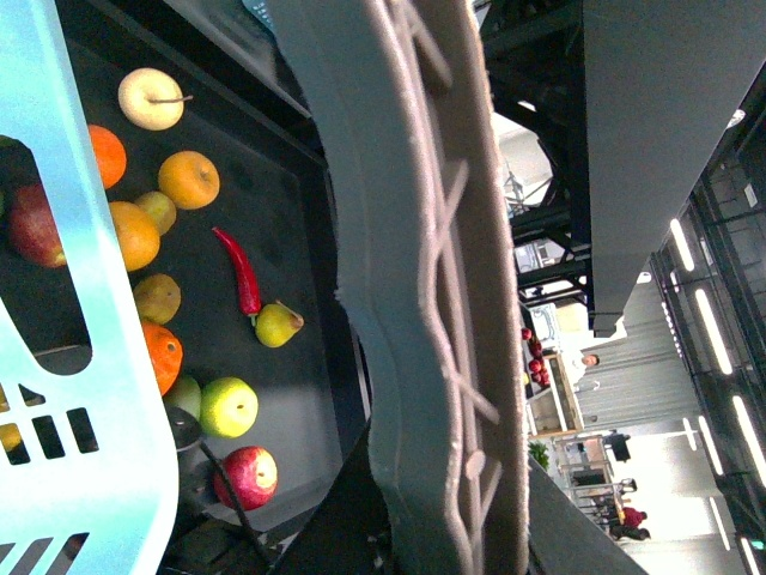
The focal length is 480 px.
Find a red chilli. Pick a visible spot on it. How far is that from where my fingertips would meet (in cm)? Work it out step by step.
Where the fingertips would meet: at (423, 392), depth ≈ 10.2 cm
Red chilli: at (239, 272), depth ≈ 76.3 cm
Forward = object depth − fingertip depth = 76.3 − 10.2 = 66.1 cm
Right of the fingertips ≈ -23.6 cm
Down from the fingertips ≈ -5.2 cm
Distance = √(forward² + right² + down²) = √(66.1² + (-23.6)² + (-5.2)²) = 70.4 cm
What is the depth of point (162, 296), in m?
0.578
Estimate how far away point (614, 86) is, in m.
0.314
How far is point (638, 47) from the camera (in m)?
0.274
